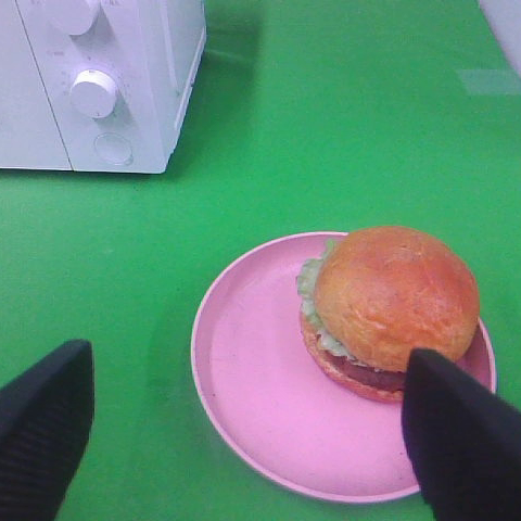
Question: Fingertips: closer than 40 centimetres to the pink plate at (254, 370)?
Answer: Yes.

